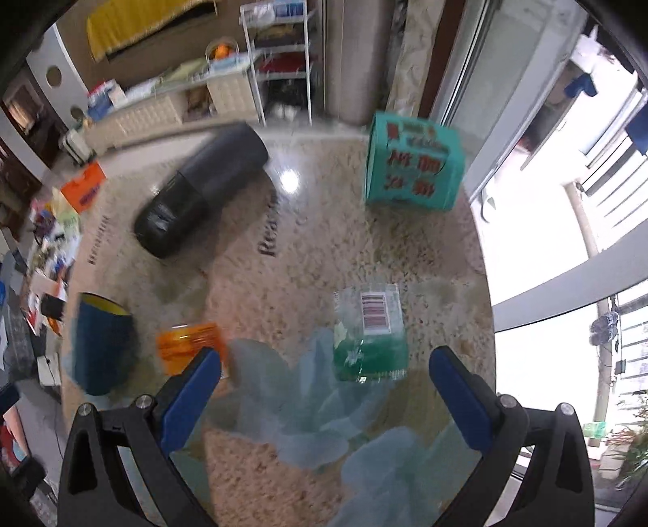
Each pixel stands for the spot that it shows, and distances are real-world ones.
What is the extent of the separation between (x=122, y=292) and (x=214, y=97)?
154.5 cm

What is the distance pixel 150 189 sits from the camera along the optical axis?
0.969ft

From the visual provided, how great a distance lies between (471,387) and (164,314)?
0.288 m

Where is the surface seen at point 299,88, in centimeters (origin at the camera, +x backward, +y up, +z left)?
(-122.2, 117.4, 16.8)

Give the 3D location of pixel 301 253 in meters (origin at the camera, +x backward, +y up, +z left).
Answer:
(-0.259, 0.024, 0.027)

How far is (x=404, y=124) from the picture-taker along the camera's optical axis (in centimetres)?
20.7

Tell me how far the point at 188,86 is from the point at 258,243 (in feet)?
5.247

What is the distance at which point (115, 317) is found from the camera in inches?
7.62

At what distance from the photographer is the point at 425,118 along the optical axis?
116.9 centimetres

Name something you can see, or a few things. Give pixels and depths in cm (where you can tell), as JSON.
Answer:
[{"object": "green packet", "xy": [371, 340], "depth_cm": 17.9}, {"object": "cup", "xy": [103, 345]}]

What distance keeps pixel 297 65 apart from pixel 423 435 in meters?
1.655

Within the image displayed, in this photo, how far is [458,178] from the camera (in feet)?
0.721

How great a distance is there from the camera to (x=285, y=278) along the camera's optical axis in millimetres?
251

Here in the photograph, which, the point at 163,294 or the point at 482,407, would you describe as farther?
the point at 163,294

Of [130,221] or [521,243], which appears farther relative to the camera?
[521,243]

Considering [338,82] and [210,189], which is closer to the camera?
[210,189]

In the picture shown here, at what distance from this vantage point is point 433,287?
248mm

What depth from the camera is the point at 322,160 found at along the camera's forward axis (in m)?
0.300
